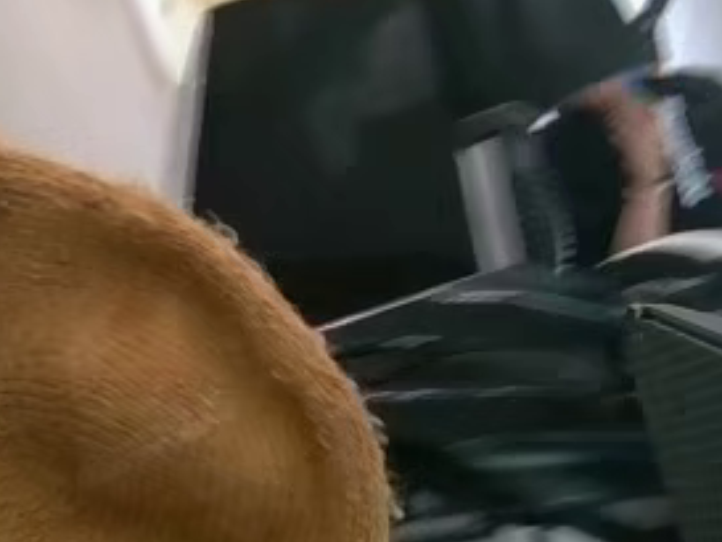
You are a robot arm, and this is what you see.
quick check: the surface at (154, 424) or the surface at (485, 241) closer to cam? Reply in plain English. The surface at (154, 424) is in front.
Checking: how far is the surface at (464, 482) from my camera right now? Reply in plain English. The camera is 14.5 cm from the surface at (464, 482).
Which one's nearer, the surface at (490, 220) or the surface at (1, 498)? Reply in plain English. Closer: the surface at (1, 498)
